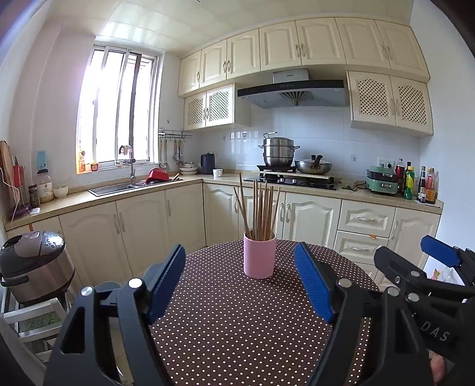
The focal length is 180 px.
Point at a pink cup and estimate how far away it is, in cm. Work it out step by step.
Position in the image: (259, 254)
Edge pixels: (243, 256), (275, 256)
Size in pixels = 275 - 243 = 32 px
True size ≈ 7.9 cm
Distance from the camera = focal length × true size / size in pixels = 180 × 7.9 / 32 = 44.4 cm
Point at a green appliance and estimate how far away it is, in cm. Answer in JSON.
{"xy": [381, 180], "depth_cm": 99.2}
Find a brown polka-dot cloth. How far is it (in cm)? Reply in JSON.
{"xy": [228, 327], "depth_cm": 28.6}
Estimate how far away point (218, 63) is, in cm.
152.0
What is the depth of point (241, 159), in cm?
213.9
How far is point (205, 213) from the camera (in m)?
1.793
